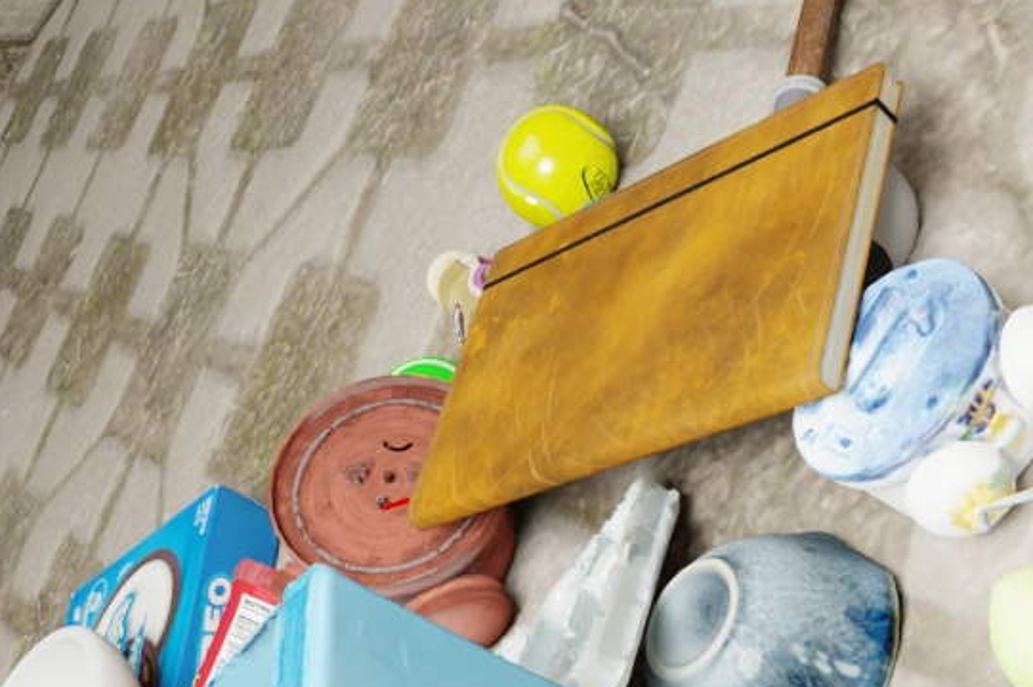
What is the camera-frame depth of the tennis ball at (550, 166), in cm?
94.9
